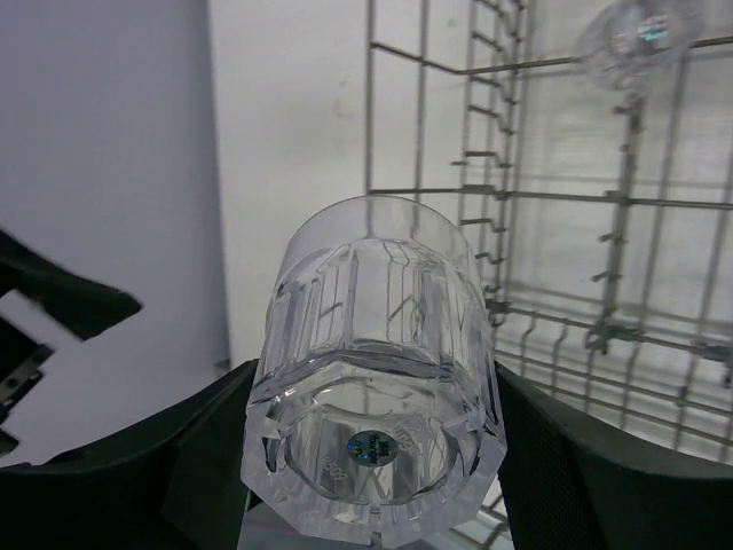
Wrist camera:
**Question:** Verify: point (677,151) has smaller depth from the camera than point (304,283).
(1) Yes (2) No
**Answer:** 2

**Question:** Is point (712,352) farther from the camera than point (255,207), or is it the other way around?
(1) point (255,207) (2) point (712,352)
**Answer:** 1

**Question:** Distance from camera to point (275,41): does it exceed 1000 mm?
(1) Yes (2) No
**Answer:** 2

**Question:** Report the depth value at point (126,163).
(1) 1401 mm (2) 366 mm (3) 716 mm
**Answer:** 3

**Question:** What's the depth to point (578,126)?
(1) 396 mm (2) 224 mm (3) 697 mm (4) 127 mm
**Answer:** 1

